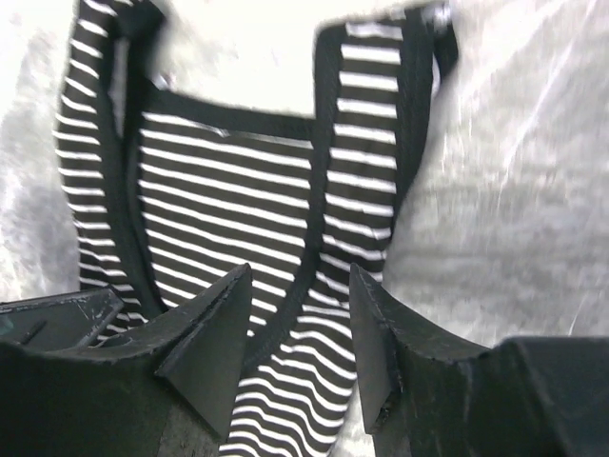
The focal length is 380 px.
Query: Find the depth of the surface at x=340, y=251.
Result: 6.5 in.
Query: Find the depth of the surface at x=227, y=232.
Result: 7.6 in.
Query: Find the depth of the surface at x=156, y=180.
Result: 8.1 in.
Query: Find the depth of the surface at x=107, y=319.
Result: 7.8 in.
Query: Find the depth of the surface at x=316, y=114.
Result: 6.3 in.
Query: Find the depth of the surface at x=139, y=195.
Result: 8.3 in.
